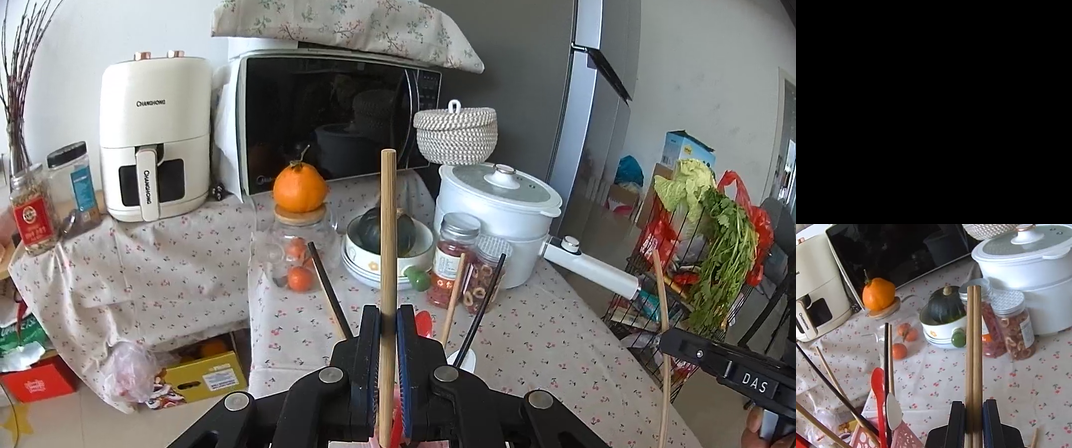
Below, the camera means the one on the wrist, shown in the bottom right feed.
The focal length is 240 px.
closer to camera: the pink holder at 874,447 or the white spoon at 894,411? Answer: white spoon
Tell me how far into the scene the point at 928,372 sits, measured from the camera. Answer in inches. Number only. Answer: 20.2
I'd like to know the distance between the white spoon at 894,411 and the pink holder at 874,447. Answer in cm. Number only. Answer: 10.6
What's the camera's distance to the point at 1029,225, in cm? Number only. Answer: 40.6
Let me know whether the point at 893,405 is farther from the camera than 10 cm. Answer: Yes.
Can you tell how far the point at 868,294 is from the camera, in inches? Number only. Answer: 20.9
